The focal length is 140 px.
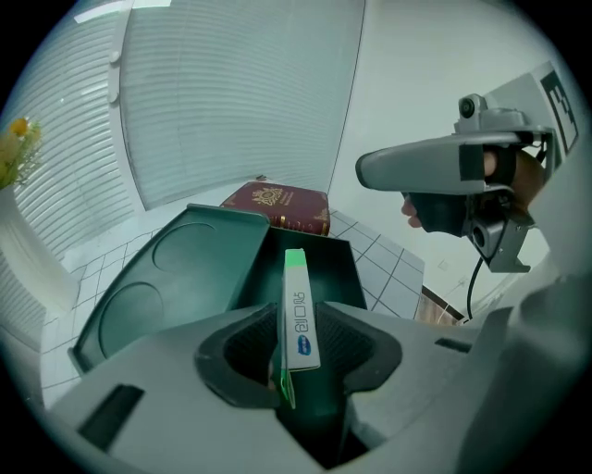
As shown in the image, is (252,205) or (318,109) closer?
(252,205)

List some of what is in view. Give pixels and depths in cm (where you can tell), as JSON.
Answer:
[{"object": "open lid", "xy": [166, 278]}, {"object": "open box", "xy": [338, 278], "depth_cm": 20.6}]

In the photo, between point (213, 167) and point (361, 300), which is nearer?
point (361, 300)

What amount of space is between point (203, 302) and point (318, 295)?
0.463 ft

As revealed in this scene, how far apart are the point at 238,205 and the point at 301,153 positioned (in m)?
0.579

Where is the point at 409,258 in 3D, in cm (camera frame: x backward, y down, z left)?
(-27.2, 5.2, -26.0)

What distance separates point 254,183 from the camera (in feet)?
1.173

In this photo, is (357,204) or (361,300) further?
(357,204)

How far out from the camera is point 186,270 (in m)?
0.115

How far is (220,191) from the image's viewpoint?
16.83 inches

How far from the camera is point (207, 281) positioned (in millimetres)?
112

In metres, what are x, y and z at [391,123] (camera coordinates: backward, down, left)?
(-0.604, -0.677, -0.566)

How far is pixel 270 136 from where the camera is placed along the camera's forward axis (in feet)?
1.654

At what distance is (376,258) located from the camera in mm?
260

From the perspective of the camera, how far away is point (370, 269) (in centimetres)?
23.6

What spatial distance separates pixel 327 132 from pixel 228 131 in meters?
0.612

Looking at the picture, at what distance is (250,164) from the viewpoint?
512mm

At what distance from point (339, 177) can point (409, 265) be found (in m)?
0.898
